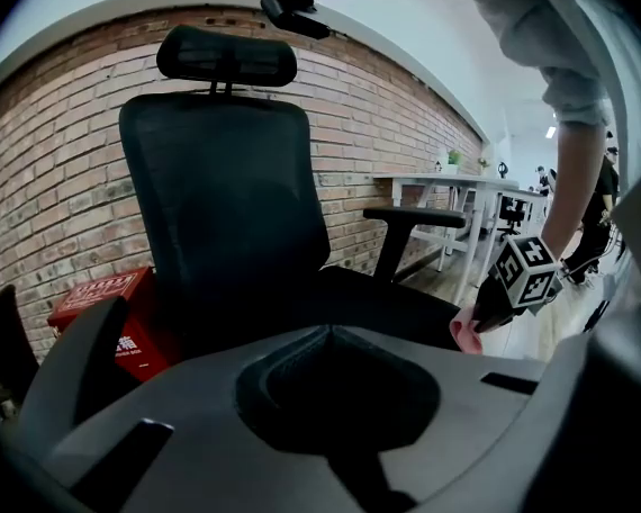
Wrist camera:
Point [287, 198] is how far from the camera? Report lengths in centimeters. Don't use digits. forty-five centimetres
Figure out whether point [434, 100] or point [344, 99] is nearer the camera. point [344, 99]
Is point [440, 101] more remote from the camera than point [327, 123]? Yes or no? yes
